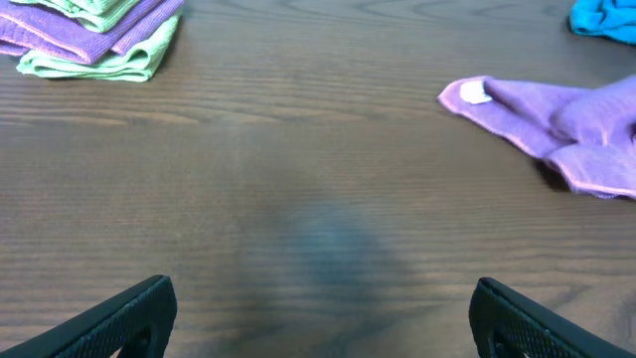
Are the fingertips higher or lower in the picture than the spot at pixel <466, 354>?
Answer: higher
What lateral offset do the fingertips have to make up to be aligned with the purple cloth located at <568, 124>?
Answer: 24 centimetres to the right
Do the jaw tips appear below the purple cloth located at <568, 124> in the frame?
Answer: yes
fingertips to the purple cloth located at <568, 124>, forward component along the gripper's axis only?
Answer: 23 centimetres
